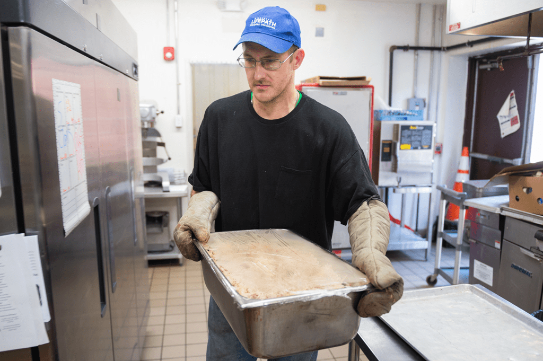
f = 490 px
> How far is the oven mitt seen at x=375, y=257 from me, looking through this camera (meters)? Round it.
1.38 m
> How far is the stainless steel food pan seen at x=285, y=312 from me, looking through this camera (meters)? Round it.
1.26 m
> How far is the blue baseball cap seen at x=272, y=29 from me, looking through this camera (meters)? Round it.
1.61 m
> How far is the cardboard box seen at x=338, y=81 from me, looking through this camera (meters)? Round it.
3.55 m
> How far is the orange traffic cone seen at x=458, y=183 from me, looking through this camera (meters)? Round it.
4.26 m
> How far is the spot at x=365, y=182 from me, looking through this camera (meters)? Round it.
1.64 m
